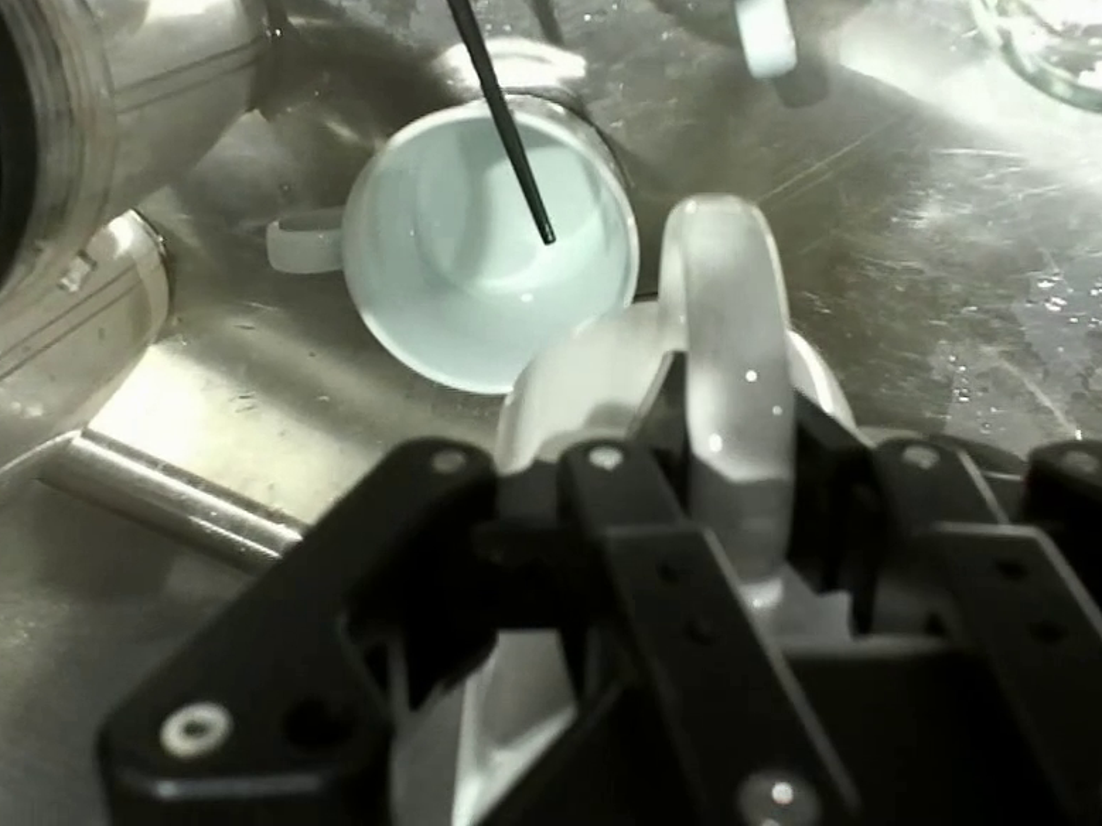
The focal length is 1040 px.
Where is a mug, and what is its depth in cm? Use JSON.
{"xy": [494, 246], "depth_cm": 36.1}
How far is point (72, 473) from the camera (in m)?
0.411
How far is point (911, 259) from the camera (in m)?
0.358
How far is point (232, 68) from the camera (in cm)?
29.5
